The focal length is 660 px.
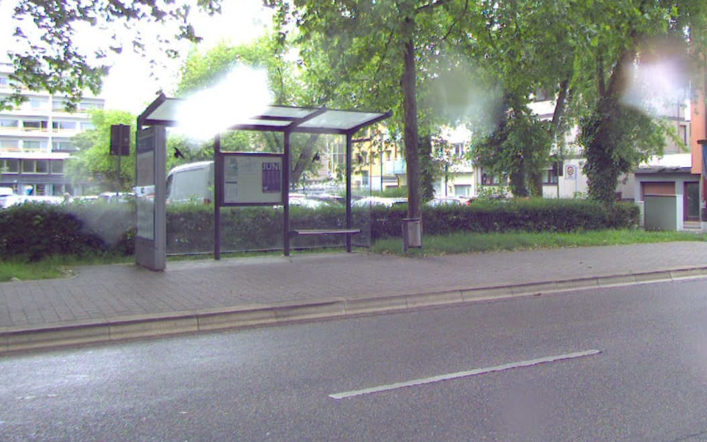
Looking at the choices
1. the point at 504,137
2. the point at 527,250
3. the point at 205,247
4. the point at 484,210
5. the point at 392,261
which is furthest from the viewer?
the point at 504,137

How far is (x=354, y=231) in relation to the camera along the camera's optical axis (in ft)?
55.4

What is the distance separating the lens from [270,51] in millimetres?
41035

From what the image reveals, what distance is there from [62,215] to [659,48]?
54.6 feet

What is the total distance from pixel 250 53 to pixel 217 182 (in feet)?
93.3

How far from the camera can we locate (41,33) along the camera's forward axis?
46.4ft

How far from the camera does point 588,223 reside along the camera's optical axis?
21170mm

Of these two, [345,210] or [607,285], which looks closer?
[607,285]

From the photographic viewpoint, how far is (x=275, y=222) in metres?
15.7

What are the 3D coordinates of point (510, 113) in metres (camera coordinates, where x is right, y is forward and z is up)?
(5.97, 25.00, 3.95)

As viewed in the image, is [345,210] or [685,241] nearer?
[345,210]

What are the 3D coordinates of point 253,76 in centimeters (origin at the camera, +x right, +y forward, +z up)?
(-617, 4003, 858)

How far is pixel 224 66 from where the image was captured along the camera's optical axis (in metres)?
40.8

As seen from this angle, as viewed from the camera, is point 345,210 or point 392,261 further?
point 345,210

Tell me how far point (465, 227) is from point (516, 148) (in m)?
11.8

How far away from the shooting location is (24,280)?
928 centimetres

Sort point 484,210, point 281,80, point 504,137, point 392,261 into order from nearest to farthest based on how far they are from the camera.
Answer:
1. point 392,261
2. point 484,210
3. point 504,137
4. point 281,80

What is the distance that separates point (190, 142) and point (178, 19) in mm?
45857

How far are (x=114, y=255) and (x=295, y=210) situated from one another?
469 cm

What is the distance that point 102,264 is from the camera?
36.5 ft

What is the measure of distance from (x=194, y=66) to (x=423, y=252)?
31.6 meters

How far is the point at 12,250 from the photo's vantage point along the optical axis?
12.5m

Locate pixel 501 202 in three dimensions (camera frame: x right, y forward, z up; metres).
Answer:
(4.30, 19.25, 0.51)
